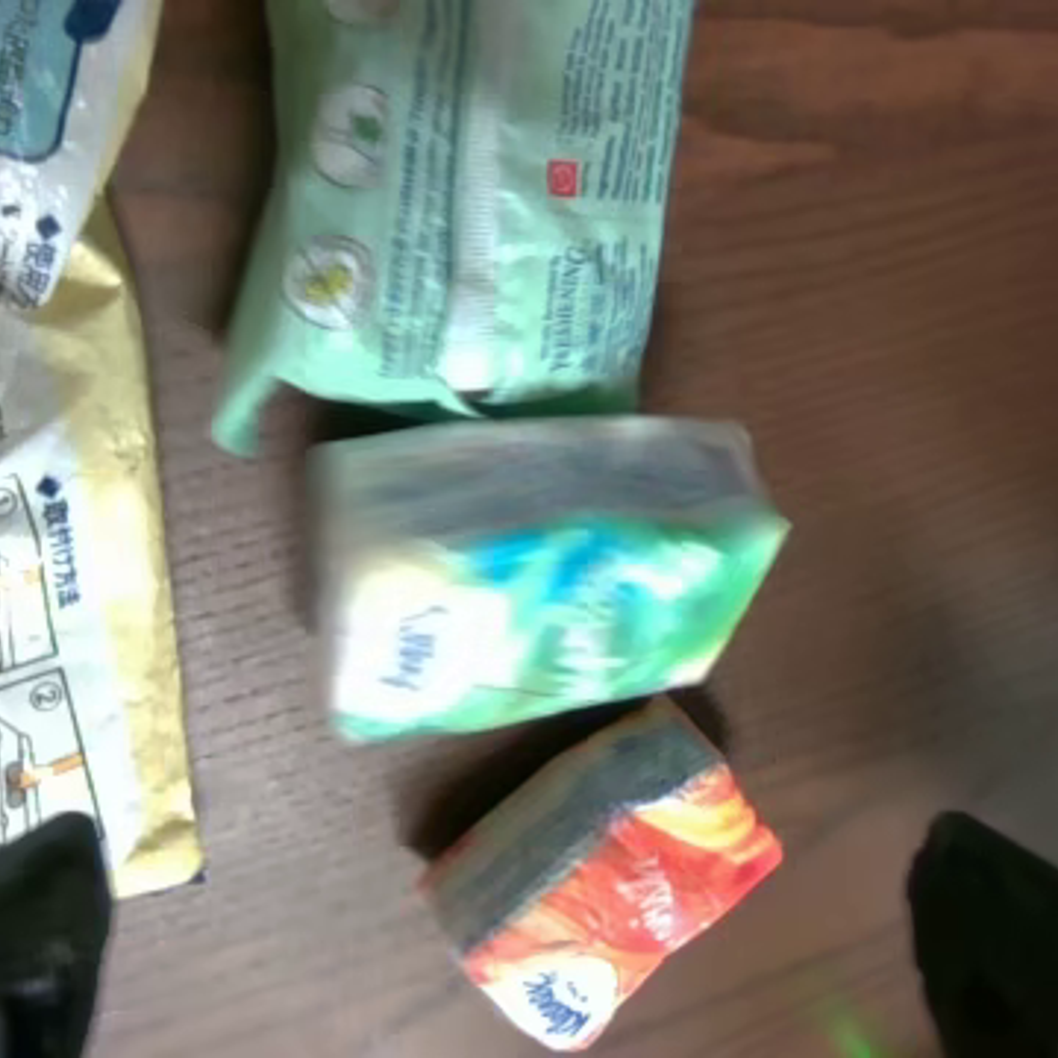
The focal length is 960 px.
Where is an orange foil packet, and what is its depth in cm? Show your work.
Pixel: (615, 856)
Edges: (480, 984), (719, 757)
Size in pixels = sqrt((719 - 480)^2 + (984 - 757)^2) = 330 px
True size ≈ 6.7 cm
Depth = focal length * true size / size in pixels = 960 * 6.7 / 330 = 19.5 cm
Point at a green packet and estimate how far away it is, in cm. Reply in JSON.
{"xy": [451, 268], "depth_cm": 13.2}
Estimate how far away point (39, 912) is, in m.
0.081
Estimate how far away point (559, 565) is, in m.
0.148
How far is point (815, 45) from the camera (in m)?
0.174
